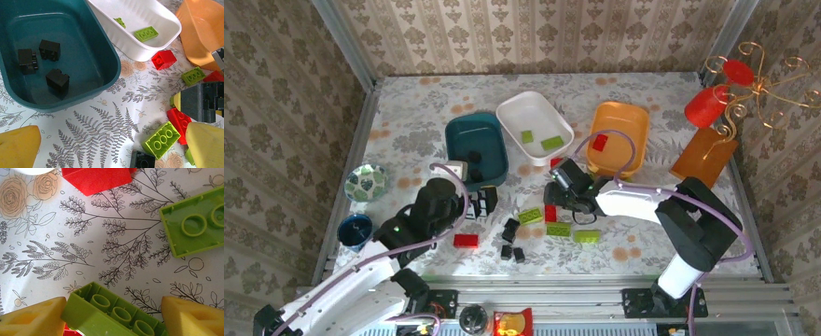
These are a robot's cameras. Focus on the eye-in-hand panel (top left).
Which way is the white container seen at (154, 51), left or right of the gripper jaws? Looks like right.
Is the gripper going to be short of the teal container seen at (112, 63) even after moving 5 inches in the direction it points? Yes
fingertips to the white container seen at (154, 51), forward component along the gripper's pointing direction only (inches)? About 8.4 inches, forward only.
